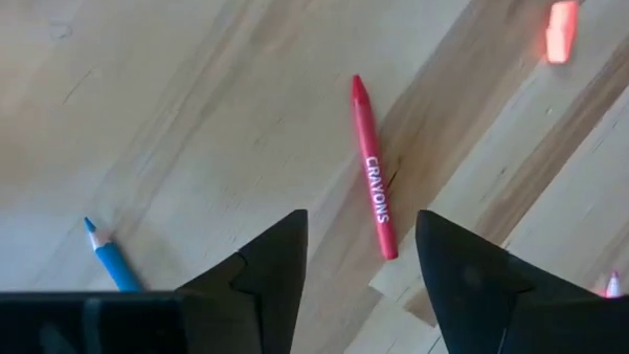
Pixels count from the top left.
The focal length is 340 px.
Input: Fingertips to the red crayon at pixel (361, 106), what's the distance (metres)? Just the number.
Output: 0.065
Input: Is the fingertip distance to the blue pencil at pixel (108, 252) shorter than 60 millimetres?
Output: No.
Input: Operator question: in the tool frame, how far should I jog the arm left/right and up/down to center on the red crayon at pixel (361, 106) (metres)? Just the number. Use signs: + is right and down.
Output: [0.001, -0.029]
